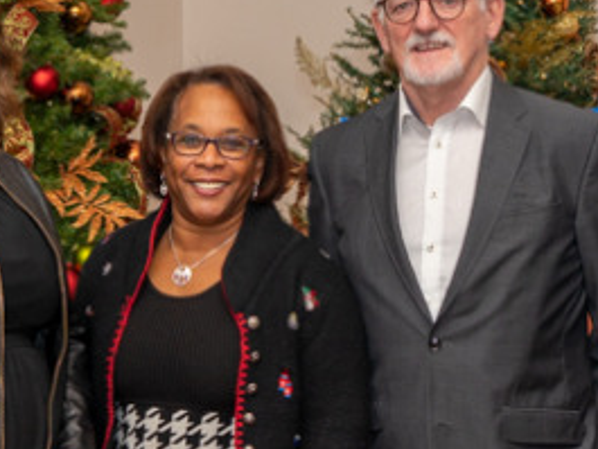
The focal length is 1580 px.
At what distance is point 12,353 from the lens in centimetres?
243

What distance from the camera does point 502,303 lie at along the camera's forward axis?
2.53 meters

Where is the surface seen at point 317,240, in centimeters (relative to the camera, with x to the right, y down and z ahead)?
(3, 3, 278)

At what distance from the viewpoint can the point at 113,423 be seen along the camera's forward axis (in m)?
2.59

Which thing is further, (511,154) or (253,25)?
(253,25)

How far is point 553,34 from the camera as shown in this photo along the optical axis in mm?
4277

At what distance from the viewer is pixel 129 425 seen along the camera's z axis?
8.41ft

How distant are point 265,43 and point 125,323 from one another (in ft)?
14.3

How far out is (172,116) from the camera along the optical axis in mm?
2628

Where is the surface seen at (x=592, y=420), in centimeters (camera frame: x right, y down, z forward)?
(47, 32, 263)

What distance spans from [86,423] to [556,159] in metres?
0.86

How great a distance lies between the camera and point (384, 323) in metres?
2.61

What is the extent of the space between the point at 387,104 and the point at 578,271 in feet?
1.45

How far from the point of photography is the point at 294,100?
673 cm

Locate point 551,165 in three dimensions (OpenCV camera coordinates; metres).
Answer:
(0.39, -0.09, 2.59)

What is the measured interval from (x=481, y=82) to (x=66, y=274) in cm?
75

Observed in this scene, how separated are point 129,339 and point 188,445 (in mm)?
199

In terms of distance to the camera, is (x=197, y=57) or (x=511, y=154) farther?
(x=197, y=57)

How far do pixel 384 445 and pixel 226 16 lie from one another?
4.53 meters

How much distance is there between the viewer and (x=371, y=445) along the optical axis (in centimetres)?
264
